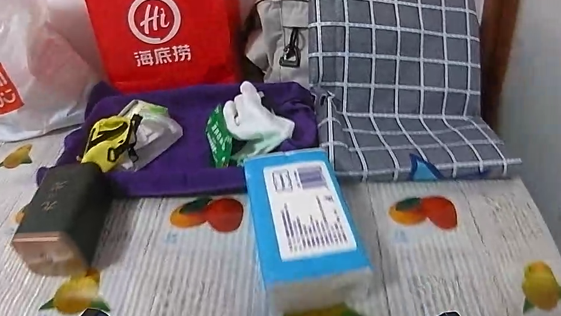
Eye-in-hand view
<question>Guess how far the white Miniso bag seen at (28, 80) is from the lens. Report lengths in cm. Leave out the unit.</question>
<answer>46.3</answer>
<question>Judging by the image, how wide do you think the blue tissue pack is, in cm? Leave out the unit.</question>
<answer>8.7</answer>
